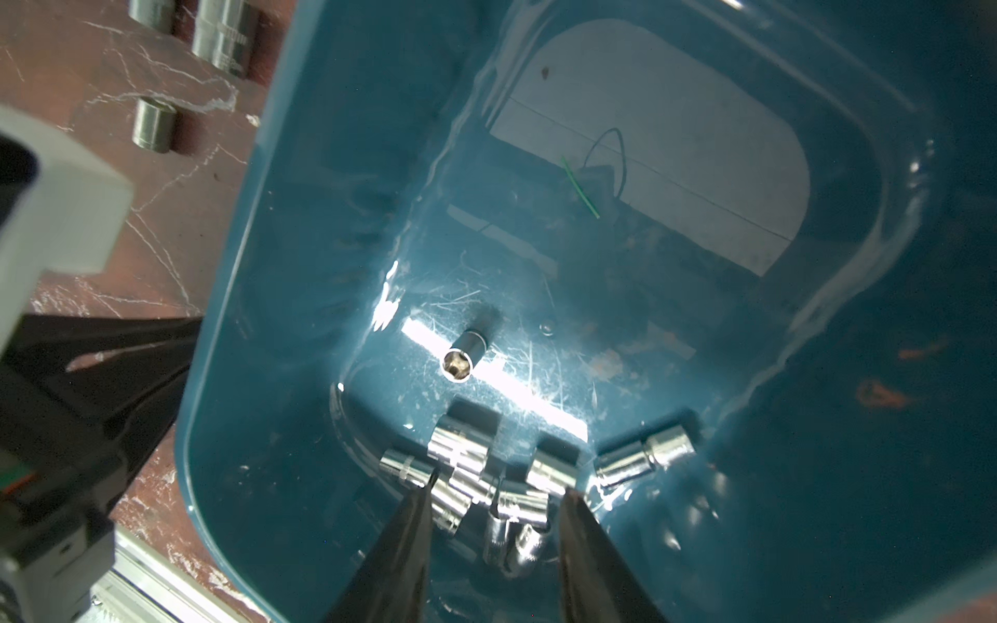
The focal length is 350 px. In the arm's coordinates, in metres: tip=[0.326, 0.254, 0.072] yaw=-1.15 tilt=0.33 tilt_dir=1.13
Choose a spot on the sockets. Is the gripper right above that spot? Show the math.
Sockets: at (461, 447)
Going straight down, the gripper lands at: (522, 403)
Error right in the image: about -0.024 m
Error up in the image: about -0.014 m
Image right, in the arm's axes = (cos(yaw), sin(yaw)) = (cos(-1.15), sin(-1.15)) = (0.408, -0.913)
Image up, in the arm's axes = (-sin(yaw), cos(yaw)) = (0.913, 0.408)
Move = error right * image right + error up * image up = -0.024 * (0.408, -0.913) + (-0.014) * (0.913, 0.408) = (-0.023, 0.016) m
New position = tip + move = (0.326, 0.254) + (-0.023, 0.016) = (0.303, 0.270) m
Distance to move = sqrt((-0.023)^2 + 0.016^2) = 0.028 m
Lined up (within 0.02 m)? 0.028 >= 0.02, so no
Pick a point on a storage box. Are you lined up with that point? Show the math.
Storage box: at (302, 215)
Going straight down, the gripper lands at: (522, 403)
Error right in the image: about -0.058 m
Error up in the image: about 0.072 m
Image right, in the arm's axes = (cos(yaw), sin(yaw)) = (cos(-1.15), sin(-1.15)) = (0.408, -0.913)
Image up, in the arm's axes = (-sin(yaw), cos(yaw)) = (0.913, 0.408)
Move = error right * image right + error up * image up = -0.058 * (0.408, -0.913) + 0.072 * (0.913, 0.408) = (0.042, 0.082) m
New position = tip + move = (0.326, 0.254) + (0.042, 0.082) = (0.368, 0.336) m
Distance to move = sqrt(0.042^2 + 0.082^2) = 0.092 m
Lined up (within 0.02 m)? 0.092 >= 0.02, so no
